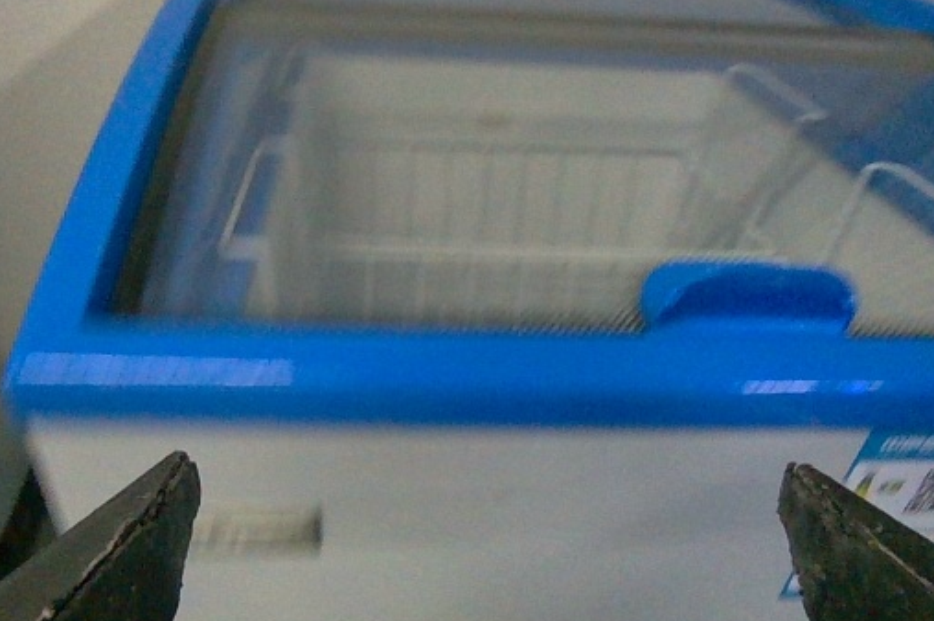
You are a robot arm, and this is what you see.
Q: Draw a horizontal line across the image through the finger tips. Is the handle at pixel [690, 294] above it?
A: Yes.
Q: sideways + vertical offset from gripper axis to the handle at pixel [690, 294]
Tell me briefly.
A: You'd move 0.091 m right and 0.055 m down.
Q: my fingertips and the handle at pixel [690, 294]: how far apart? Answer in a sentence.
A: The separation between the fingertips and the handle at pixel [690, 294] measures 0.197 m.
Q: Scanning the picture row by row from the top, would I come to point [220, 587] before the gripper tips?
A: No.
